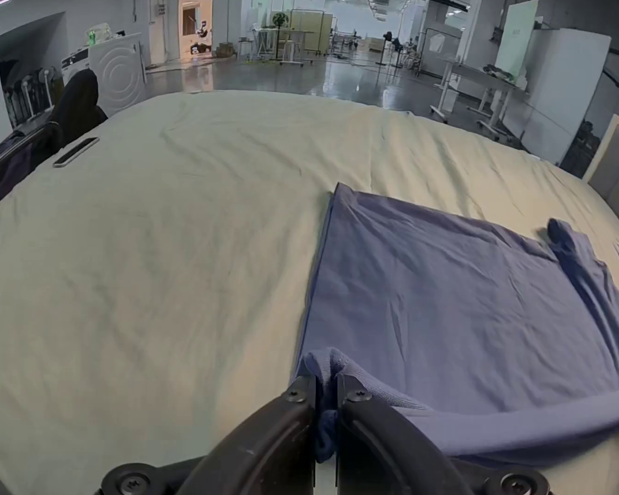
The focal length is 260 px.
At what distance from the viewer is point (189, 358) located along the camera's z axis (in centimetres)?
20.8

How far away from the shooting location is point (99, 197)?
14.61 inches

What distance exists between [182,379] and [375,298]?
0.663ft

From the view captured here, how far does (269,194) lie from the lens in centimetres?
38.2

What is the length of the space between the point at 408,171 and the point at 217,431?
501 mm

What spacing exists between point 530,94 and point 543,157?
108.6 cm

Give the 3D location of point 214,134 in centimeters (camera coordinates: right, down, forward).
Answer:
(-21.5, -25.4, 54.2)

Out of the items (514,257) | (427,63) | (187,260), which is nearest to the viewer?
(187,260)

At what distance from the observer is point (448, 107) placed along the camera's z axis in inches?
116.18

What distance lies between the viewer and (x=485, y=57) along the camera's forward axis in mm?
3574

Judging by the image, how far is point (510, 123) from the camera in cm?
283.9

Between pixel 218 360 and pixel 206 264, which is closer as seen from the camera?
pixel 218 360

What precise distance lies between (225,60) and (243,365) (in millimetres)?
6716

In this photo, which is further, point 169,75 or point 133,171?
point 169,75

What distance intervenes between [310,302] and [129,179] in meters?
0.408

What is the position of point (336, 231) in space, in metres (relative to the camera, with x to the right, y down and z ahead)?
(0.034, -0.021, 0.333)

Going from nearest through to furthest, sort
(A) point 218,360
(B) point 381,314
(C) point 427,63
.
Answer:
(A) point 218,360
(B) point 381,314
(C) point 427,63

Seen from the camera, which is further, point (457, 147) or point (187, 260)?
point (457, 147)

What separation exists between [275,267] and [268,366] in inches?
4.34

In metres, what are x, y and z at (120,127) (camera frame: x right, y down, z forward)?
(-0.586, -0.376, 0.632)

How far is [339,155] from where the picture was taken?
495mm

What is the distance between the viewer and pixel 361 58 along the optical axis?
5351 mm

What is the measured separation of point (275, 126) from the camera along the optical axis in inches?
23.28
